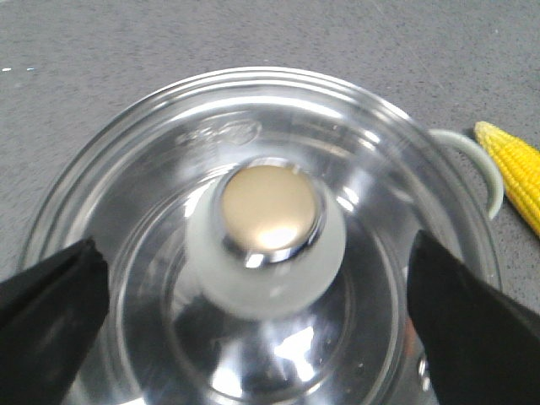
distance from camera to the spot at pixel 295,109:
10.7in
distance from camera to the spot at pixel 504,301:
2.8in
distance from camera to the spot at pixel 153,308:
10.8in
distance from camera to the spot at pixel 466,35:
19.4in
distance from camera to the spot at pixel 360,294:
11.0in
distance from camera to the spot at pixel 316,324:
10.8in
